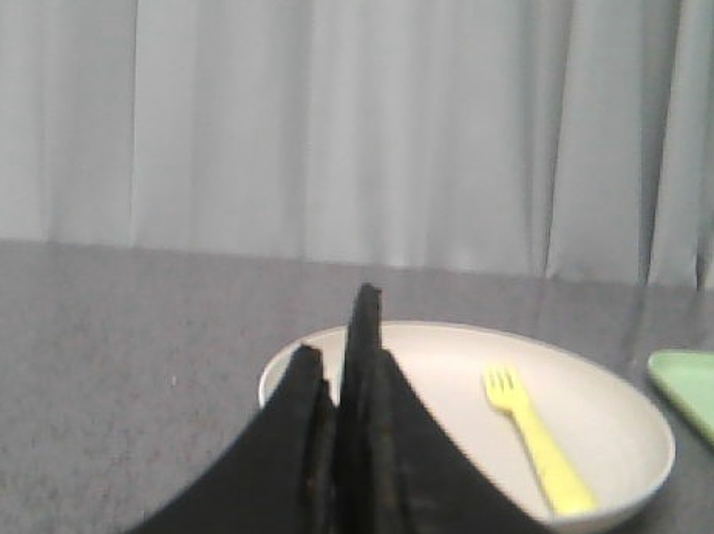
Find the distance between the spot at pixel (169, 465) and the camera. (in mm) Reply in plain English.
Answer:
The spot at pixel (169, 465) lies at roughly 396 millimeters from the camera.
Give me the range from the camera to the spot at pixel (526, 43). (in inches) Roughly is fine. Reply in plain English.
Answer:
From the viewpoint of this photo, the spot at pixel (526, 43) is 30 inches away.
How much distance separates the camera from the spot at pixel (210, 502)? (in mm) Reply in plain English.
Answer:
In camera coordinates, the spot at pixel (210, 502) has a depth of 75 millimeters.
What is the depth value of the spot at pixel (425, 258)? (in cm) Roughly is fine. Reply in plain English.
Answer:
The depth of the spot at pixel (425, 258) is 81 centimeters.
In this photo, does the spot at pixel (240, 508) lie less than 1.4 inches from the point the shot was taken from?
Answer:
No.
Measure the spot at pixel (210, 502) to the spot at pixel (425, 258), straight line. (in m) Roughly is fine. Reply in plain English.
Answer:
As the crow flies, the spot at pixel (210, 502) to the spot at pixel (425, 258) is 0.74 meters.
